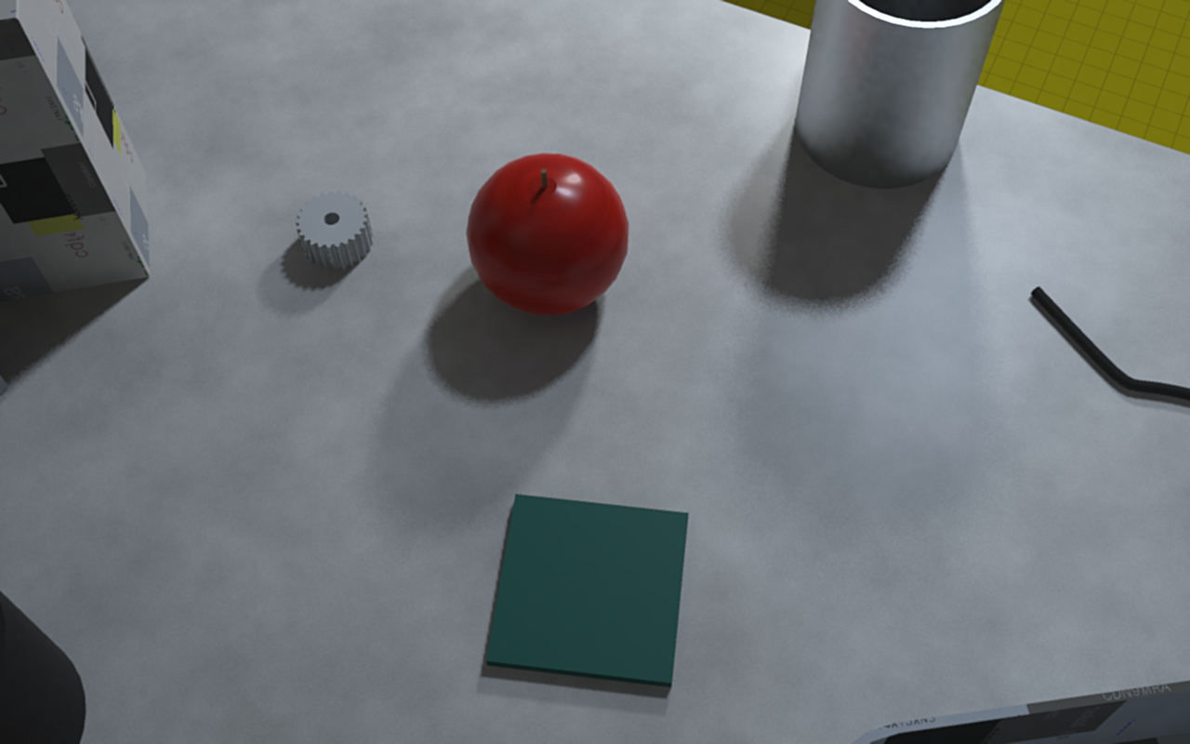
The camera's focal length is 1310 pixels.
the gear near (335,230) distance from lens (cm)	62.2
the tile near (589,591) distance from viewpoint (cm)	53.9
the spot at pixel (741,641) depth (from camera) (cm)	53.3
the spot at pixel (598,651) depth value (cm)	52.5
